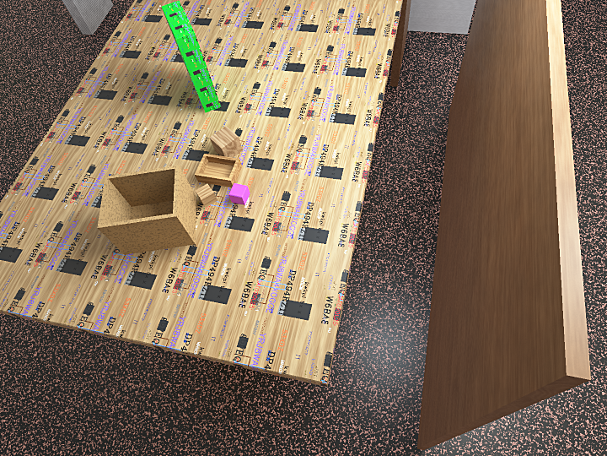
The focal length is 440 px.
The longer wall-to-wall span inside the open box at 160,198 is 14 centimeters.
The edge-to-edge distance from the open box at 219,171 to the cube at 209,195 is 2 centimeters.
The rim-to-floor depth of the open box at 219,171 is 2 centimeters.
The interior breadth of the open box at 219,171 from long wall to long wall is 5 centimeters.
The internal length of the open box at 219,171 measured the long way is 8 centimeters.
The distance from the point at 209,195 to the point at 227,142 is 14 centimeters.
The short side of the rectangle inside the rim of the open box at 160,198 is 11 centimeters.
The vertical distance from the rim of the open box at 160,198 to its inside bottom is 11 centimeters.
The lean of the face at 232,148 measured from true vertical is 0°.
